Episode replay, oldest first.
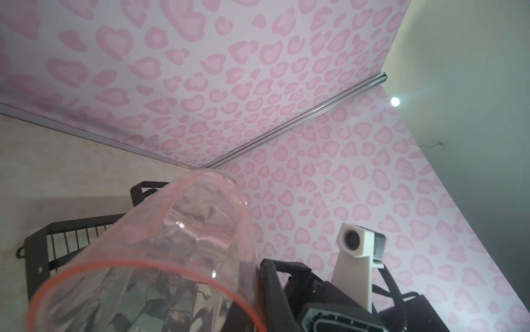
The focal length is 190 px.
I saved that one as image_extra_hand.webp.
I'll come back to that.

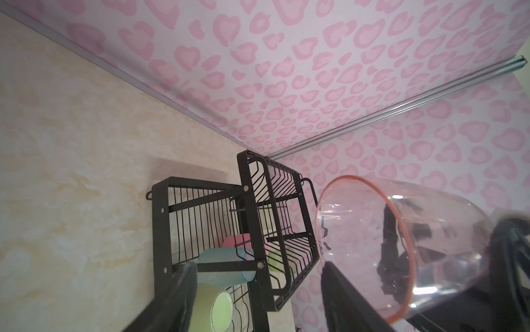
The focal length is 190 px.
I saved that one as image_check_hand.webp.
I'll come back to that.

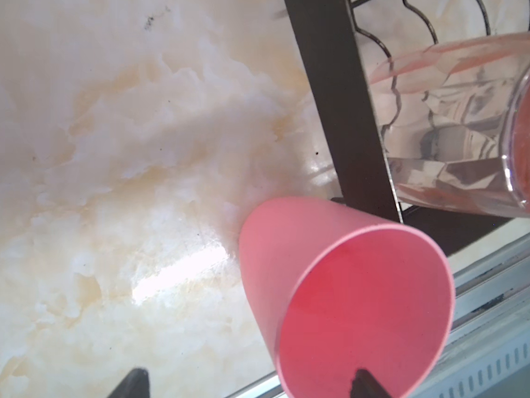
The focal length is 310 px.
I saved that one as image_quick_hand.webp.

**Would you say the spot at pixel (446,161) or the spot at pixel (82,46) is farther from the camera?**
The spot at pixel (82,46) sits farther back.

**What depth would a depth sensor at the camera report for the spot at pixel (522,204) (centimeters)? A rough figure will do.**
Roughly 12cm from the viewpoint.

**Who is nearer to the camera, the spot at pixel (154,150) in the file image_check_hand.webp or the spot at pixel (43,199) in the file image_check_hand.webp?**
The spot at pixel (43,199) in the file image_check_hand.webp is nearer.

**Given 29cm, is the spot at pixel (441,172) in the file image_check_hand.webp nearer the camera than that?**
no

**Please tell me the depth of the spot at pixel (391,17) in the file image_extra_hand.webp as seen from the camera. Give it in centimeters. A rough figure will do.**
The camera is 57cm from the spot at pixel (391,17) in the file image_extra_hand.webp.

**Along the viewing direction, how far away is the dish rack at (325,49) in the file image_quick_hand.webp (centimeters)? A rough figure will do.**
That's 15cm.

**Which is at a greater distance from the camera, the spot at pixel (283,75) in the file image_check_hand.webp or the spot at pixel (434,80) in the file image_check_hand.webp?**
The spot at pixel (434,80) in the file image_check_hand.webp is deeper.

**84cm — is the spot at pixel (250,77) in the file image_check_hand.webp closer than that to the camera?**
yes

